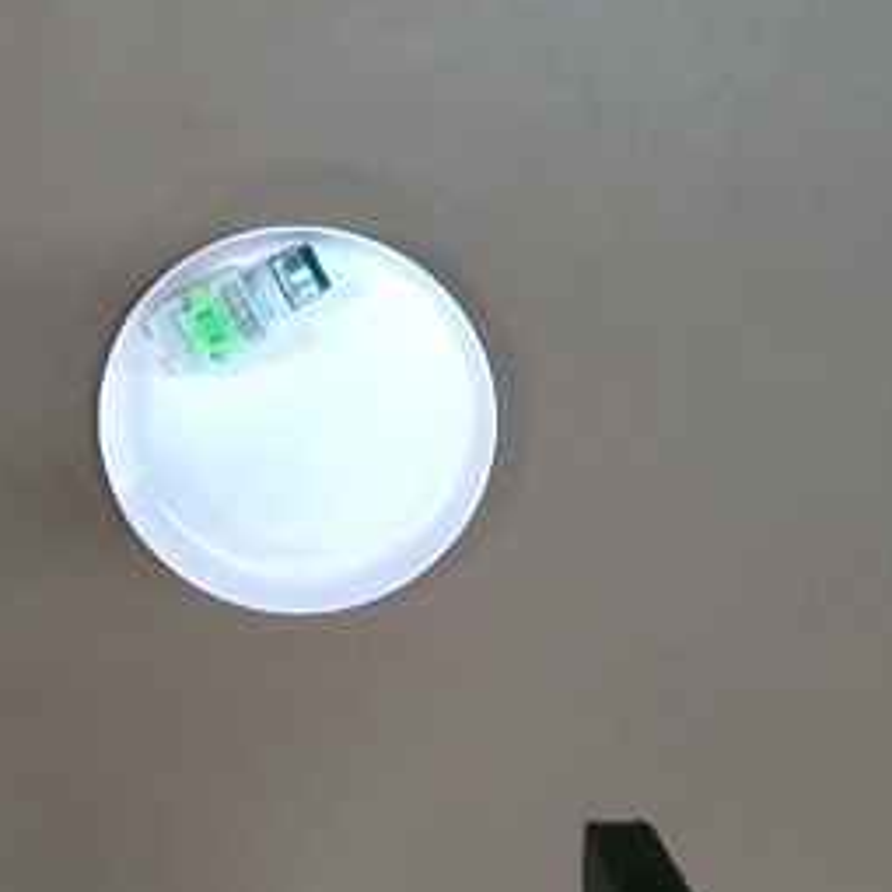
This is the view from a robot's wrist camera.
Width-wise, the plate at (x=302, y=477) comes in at 18.4cm.
